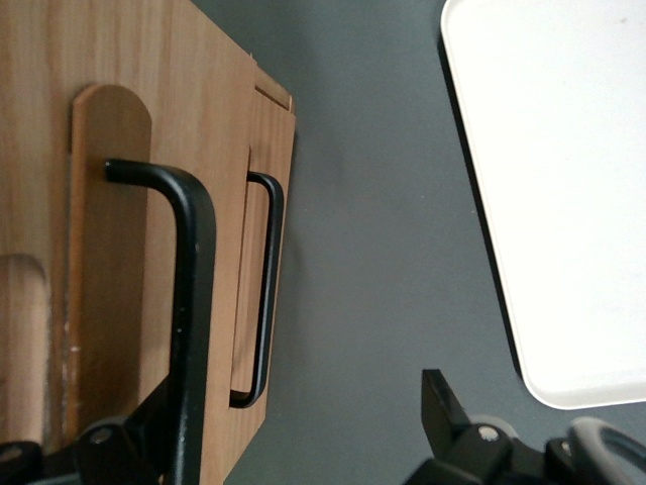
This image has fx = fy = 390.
The distance between the lens and pixel column 503, row 91 is 336 mm.
The distance between the lens and pixel column 342, row 39 is 360 mm.
The distance between the lens and pixel column 527, row 59 is 329 mm.
